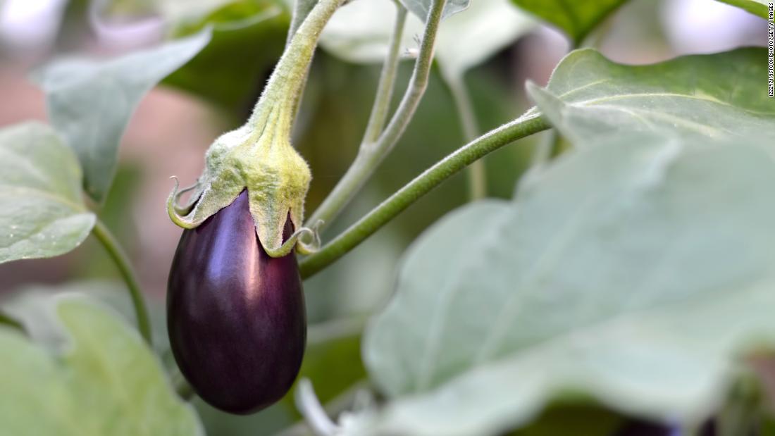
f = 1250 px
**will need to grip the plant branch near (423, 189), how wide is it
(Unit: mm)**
7 mm

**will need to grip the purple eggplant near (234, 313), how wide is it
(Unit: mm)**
50 mm

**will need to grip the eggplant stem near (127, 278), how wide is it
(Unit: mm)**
6 mm

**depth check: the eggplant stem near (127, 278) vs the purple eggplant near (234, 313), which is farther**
The eggplant stem

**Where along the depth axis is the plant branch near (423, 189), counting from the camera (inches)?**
18.7 in

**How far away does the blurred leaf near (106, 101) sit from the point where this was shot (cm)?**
60.7 cm

